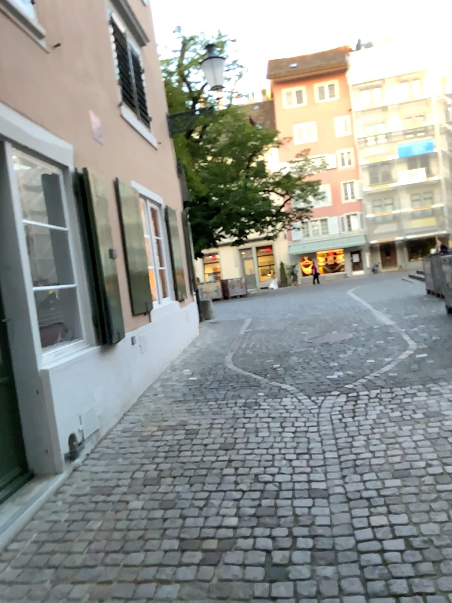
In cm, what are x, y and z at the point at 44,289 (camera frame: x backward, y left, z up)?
(-400, 147, 4)

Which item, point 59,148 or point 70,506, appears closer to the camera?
point 70,506

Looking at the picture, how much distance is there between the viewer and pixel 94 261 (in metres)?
4.23

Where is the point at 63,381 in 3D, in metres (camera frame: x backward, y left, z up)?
(-3.45, 1.13, -0.61)

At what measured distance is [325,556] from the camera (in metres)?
2.21

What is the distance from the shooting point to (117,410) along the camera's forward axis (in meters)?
4.54

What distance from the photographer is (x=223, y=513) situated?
2.65 metres

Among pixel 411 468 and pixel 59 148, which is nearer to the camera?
pixel 411 468

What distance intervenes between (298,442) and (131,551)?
1512 mm

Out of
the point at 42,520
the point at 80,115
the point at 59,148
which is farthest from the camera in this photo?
the point at 80,115

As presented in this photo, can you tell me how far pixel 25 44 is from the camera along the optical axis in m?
3.40

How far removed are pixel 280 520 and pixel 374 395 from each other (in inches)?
82.6

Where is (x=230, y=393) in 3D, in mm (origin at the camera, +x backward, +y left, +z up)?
(-4973, -58, -995)

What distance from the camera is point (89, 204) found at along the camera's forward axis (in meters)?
4.21

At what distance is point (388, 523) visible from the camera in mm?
2381

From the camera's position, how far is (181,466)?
3.30 meters

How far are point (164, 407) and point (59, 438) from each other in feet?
4.86

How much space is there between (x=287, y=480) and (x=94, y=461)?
1428 millimetres

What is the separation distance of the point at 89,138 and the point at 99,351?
203 cm

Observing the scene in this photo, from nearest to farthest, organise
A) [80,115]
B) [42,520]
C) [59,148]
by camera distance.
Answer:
[42,520]
[59,148]
[80,115]

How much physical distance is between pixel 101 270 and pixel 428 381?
3141 millimetres

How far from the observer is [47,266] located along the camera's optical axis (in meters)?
3.97
